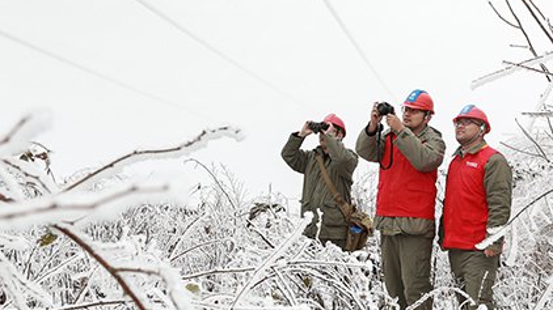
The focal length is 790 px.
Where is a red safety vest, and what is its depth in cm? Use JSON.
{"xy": [465, 200], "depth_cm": 493.1}
